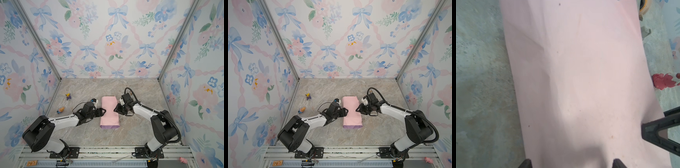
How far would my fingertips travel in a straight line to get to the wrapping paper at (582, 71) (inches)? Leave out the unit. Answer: 2.5
